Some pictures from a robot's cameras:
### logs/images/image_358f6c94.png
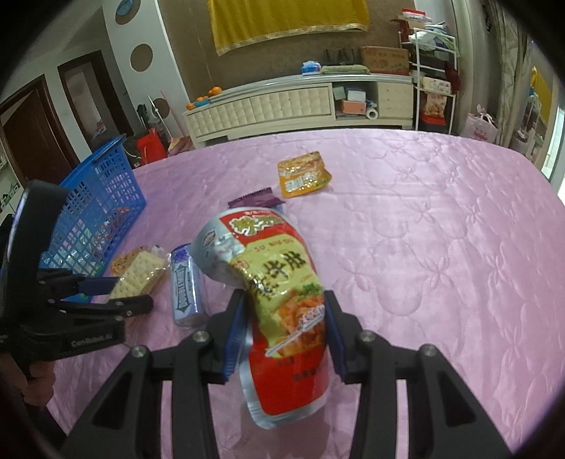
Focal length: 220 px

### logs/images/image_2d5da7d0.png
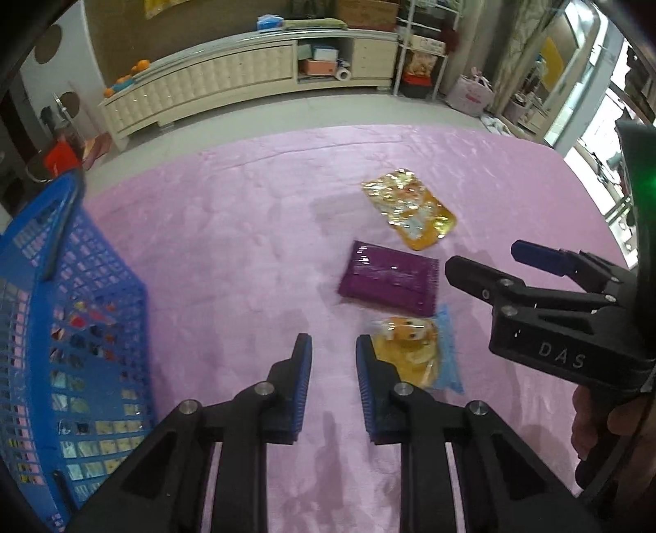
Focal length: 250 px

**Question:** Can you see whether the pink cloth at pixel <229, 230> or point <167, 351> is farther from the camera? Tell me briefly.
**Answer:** The pink cloth at pixel <229, 230> lies farther out.

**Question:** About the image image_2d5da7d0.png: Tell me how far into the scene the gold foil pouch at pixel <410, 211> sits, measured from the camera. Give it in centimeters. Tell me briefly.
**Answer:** Its depth is about 23.4 centimetres.

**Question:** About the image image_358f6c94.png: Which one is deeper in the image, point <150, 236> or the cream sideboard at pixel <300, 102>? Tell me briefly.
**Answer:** The cream sideboard at pixel <300, 102> is the more distant one.

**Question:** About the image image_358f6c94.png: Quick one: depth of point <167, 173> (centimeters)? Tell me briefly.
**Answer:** Close to 37.8 centimetres.

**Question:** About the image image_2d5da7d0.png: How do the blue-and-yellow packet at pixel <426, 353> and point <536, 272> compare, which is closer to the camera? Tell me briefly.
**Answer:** The blue-and-yellow packet at pixel <426, 353> is nearer.

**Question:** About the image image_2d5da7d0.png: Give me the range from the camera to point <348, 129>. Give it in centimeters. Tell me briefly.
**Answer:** I'd say 30.0 centimetres.

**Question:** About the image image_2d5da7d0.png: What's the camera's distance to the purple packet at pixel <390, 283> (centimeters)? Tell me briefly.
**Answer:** I'd estimate 19.0 centimetres.

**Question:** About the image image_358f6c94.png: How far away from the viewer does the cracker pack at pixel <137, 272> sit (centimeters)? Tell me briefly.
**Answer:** The cracker pack at pixel <137, 272> sits about 17.8 centimetres away.

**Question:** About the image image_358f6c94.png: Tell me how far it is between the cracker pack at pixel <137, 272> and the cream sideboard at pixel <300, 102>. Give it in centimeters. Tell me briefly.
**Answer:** About 146.5 centimetres.

